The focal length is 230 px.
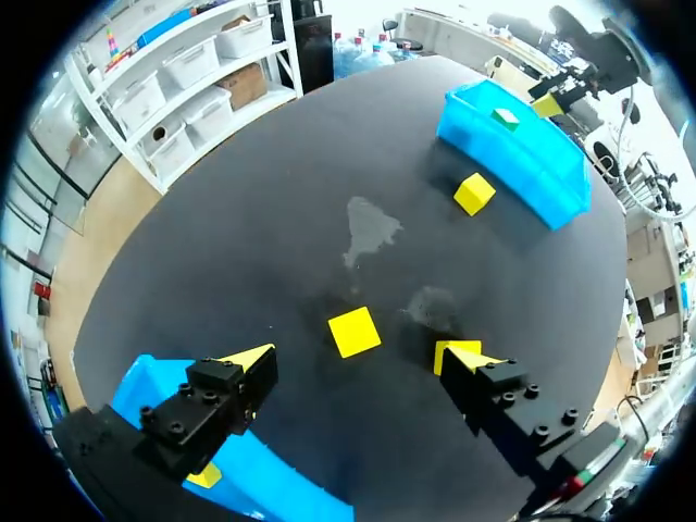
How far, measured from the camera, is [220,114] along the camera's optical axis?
0.923 metres

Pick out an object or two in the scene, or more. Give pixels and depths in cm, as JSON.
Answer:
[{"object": "yellow cube", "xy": [356, 332], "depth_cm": 16.1}]

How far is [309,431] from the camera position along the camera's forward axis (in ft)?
0.517

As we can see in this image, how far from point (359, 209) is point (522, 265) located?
0.641ft

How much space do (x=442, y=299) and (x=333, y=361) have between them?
11.1 centimetres

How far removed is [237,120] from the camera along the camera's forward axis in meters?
1.064

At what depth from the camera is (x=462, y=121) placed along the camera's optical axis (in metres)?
0.221

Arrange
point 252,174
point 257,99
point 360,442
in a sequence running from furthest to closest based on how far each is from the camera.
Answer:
point 257,99 → point 252,174 → point 360,442

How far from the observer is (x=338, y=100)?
29.5cm

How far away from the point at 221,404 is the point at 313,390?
13.3 cm

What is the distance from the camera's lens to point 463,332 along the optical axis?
0.190 metres

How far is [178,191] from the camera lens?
234 mm

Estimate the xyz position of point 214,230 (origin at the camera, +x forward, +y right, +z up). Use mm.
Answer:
(216, -159, 40)

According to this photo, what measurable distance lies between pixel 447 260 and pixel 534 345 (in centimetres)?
14.3

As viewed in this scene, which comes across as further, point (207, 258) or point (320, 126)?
point (320, 126)

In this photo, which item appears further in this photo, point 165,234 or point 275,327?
point 165,234

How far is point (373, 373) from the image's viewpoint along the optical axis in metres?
0.177

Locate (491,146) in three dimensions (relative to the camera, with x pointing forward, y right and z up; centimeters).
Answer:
(22.1, 16.4, 14.8)
